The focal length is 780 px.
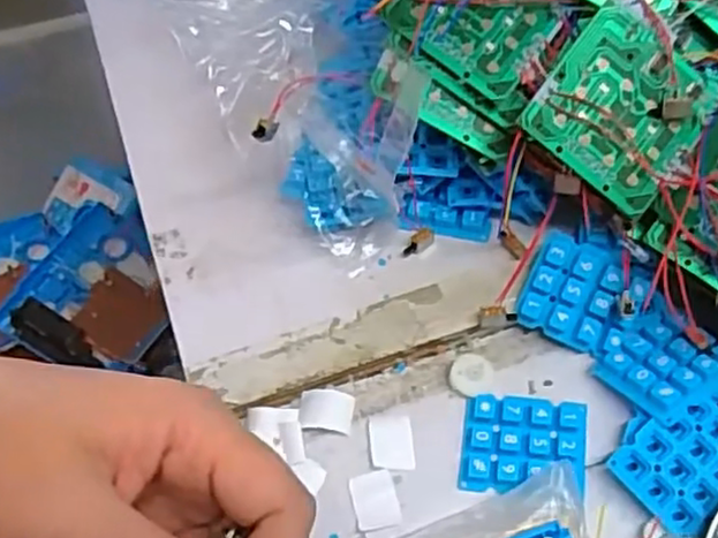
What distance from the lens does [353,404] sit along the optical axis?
383mm

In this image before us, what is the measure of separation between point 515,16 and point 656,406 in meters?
0.194

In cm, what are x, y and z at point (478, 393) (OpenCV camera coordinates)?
(6.0, 6.2, 38.0)

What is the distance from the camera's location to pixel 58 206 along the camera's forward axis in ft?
3.141

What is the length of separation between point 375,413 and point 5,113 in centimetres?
79.9

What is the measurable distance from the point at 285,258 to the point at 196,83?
0.135m

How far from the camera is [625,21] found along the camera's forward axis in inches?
13.64

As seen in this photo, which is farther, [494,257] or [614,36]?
[494,257]

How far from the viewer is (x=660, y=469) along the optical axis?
340 millimetres

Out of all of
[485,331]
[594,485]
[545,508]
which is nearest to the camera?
[545,508]

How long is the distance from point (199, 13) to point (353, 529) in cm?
29.5

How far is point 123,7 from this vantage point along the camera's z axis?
0.542 metres

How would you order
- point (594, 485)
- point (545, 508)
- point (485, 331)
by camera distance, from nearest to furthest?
point (545, 508) → point (594, 485) → point (485, 331)

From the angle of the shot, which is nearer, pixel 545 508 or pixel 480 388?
pixel 545 508

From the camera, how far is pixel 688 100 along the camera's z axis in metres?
0.341

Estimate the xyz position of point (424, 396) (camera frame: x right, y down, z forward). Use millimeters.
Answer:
(34, 65, 386)

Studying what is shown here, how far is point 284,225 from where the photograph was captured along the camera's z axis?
1.396 feet

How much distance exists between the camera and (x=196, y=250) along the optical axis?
1.409ft

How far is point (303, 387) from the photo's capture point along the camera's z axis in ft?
1.267

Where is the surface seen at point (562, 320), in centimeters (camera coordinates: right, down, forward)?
(10.3, 2.6, 38.0)

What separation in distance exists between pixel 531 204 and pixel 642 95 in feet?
0.271

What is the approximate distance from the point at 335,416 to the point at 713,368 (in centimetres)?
18.5
